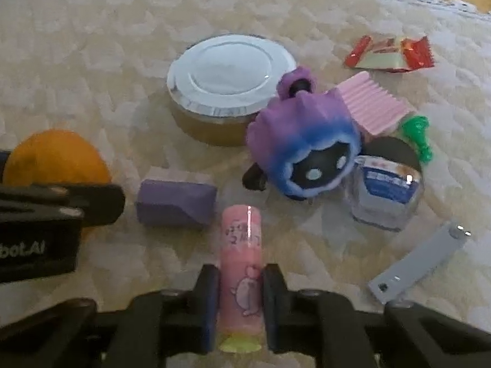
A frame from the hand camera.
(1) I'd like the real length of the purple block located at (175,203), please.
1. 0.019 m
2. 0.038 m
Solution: 2. 0.038 m
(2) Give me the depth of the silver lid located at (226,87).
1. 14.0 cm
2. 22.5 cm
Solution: 2. 22.5 cm
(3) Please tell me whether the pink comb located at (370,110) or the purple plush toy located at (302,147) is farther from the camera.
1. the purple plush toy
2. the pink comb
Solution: 2. the pink comb
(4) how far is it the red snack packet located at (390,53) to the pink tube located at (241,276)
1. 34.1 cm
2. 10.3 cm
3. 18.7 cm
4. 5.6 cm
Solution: 3. 18.7 cm
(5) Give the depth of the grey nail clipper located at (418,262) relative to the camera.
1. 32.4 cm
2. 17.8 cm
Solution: 2. 17.8 cm
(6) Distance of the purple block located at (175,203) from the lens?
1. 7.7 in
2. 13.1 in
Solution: 1. 7.7 in
